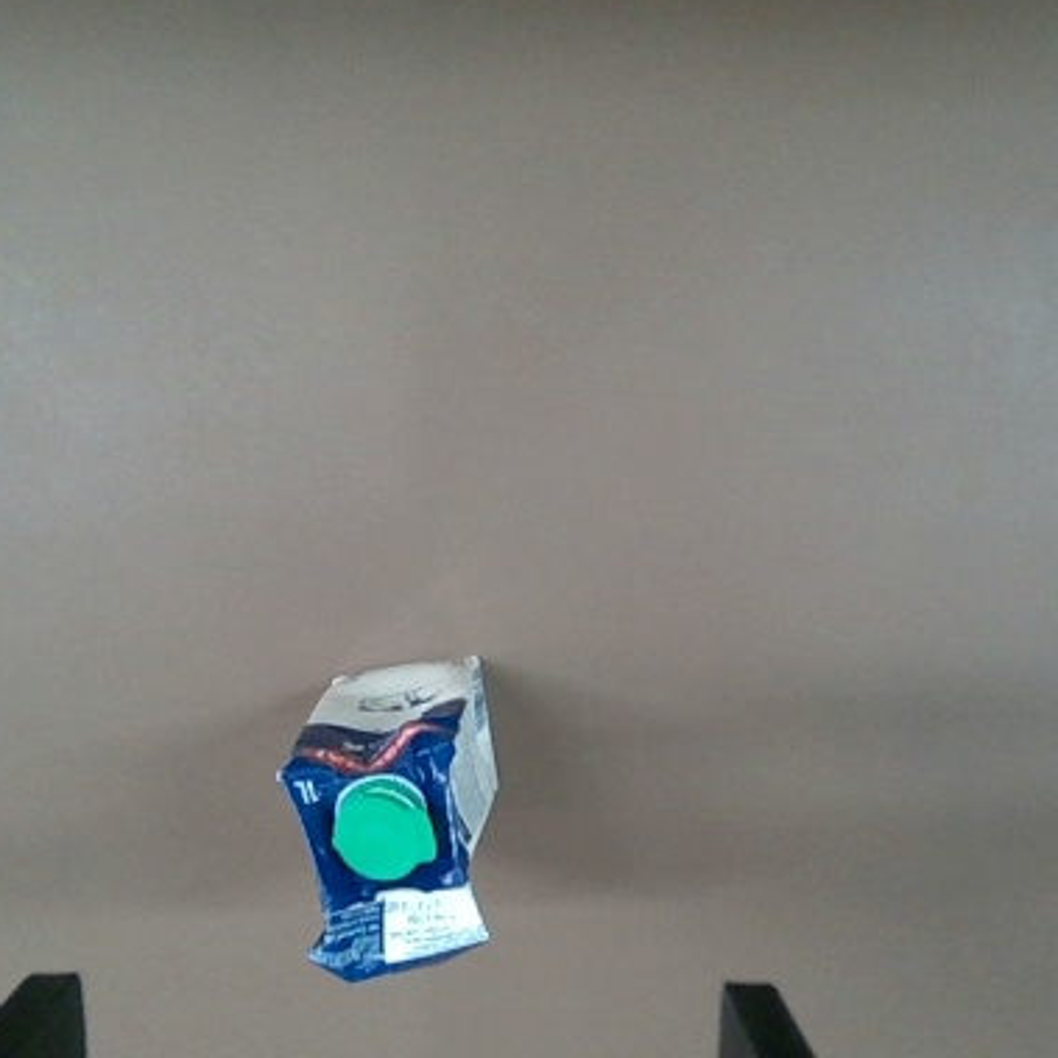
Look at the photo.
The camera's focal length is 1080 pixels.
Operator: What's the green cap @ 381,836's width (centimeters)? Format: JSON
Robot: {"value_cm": 3.3}
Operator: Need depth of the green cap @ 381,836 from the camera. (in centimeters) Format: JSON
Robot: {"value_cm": 35.3}
